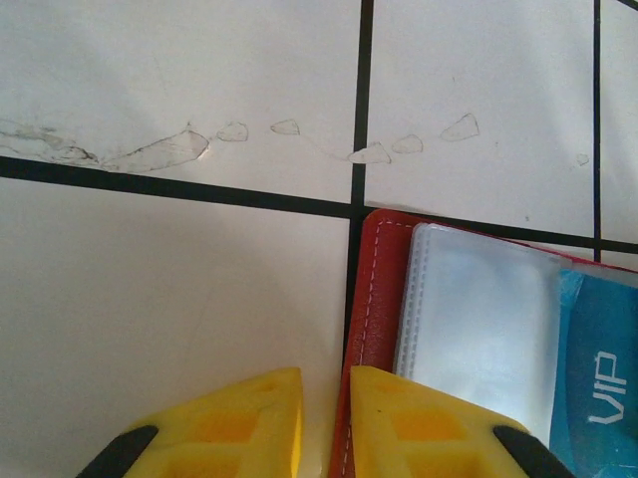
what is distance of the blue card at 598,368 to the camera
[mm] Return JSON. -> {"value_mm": 121}
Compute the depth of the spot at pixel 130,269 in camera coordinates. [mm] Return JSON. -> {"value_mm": 81}
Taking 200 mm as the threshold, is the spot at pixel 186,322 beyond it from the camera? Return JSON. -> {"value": false}
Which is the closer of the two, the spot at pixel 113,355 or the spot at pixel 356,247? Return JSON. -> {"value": "spot at pixel 113,355"}
